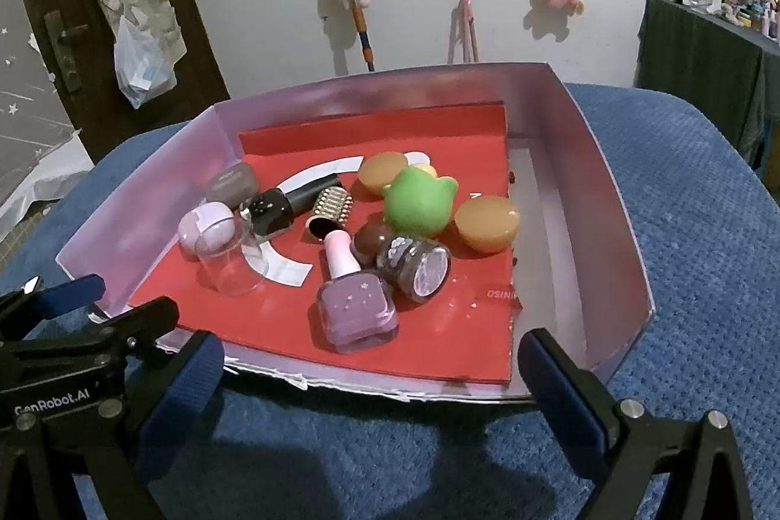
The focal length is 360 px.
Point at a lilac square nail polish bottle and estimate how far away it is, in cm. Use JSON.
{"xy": [356, 303], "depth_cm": 16.7}
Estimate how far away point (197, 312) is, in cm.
20.7
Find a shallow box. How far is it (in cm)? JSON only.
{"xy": [580, 282], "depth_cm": 16.1}
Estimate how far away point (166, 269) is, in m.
0.25
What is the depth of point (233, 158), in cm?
35.8
